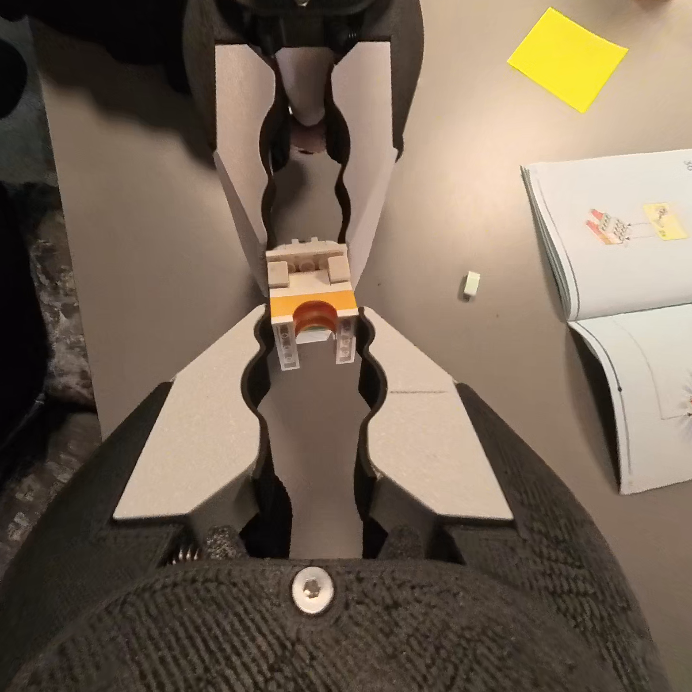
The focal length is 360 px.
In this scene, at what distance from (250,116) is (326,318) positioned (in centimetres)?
9.0

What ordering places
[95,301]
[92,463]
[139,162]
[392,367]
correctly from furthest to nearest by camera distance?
[139,162] > [95,301] > [392,367] > [92,463]

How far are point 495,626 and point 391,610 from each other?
13mm

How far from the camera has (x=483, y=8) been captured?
12.47 inches

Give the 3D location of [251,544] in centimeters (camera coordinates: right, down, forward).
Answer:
(-5.7, 11.7, 20.6)

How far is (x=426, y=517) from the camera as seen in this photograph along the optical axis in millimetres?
66

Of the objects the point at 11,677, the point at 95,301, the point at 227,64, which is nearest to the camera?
the point at 11,677

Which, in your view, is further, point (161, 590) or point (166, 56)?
point (166, 56)

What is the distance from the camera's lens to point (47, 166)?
2.874 ft

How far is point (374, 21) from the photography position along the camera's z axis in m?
0.143

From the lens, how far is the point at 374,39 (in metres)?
0.144

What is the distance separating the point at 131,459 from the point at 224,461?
0.020 metres

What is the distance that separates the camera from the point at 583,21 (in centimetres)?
33.2

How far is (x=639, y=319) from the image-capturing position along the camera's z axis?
275mm

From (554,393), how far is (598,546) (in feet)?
0.727

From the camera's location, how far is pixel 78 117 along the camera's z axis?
0.237 m

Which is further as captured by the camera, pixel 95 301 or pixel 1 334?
pixel 1 334

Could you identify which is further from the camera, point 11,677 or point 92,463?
point 92,463

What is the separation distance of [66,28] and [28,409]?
0.289 m

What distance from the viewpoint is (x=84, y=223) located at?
224 millimetres

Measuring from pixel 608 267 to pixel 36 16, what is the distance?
0.436 meters

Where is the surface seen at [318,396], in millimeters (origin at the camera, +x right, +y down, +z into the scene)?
(-21, 33, 232)

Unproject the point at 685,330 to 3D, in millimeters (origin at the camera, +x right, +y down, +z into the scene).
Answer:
(233, -11, 271)
